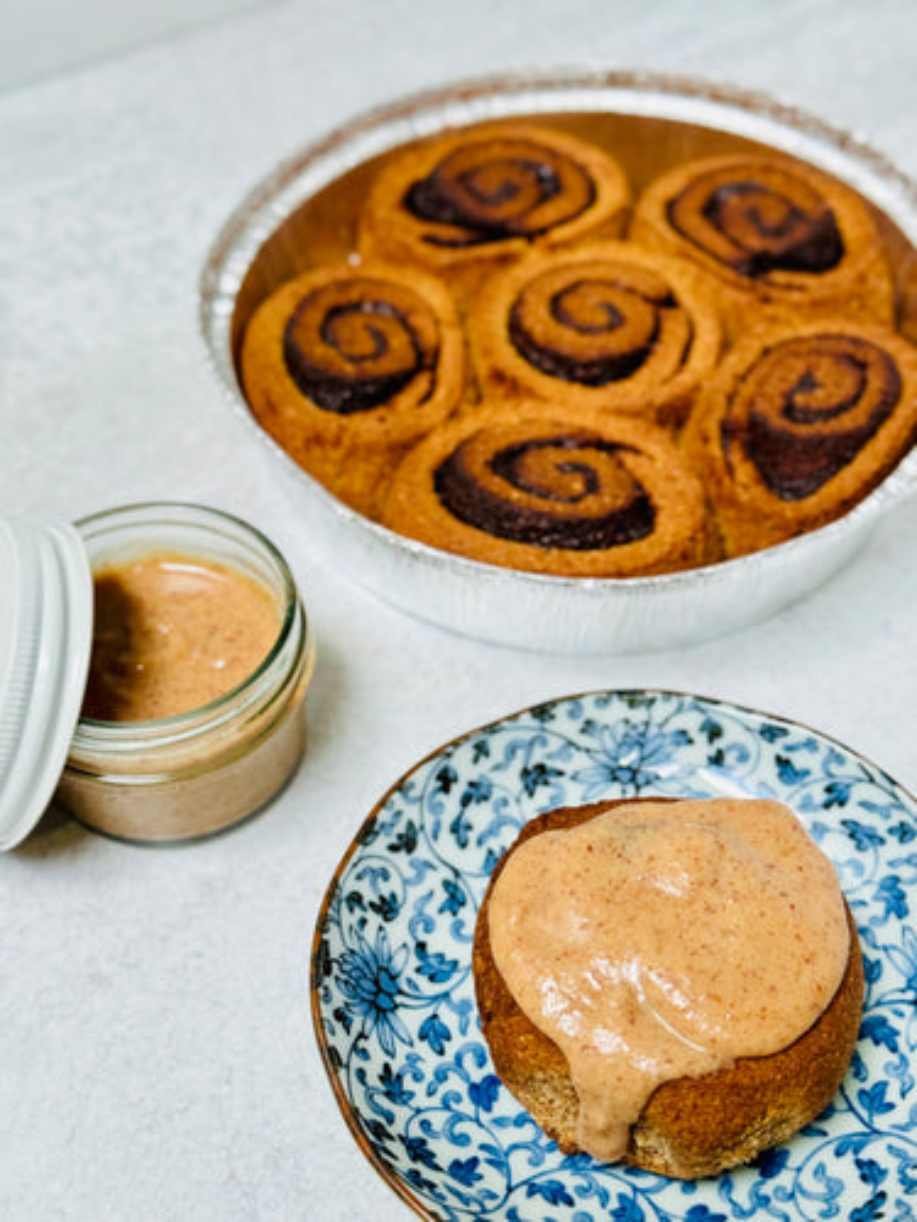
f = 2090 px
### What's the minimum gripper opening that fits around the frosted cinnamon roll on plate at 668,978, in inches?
Somewhere near 3.0 in.

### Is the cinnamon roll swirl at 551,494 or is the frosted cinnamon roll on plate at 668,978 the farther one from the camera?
The cinnamon roll swirl, I'd say.

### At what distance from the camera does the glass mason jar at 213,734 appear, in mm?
Its depth is about 434 mm.

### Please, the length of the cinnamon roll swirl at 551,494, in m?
Maybe 0.074 m.

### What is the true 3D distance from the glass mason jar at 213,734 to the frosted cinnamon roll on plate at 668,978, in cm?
It's about 10.8 cm.

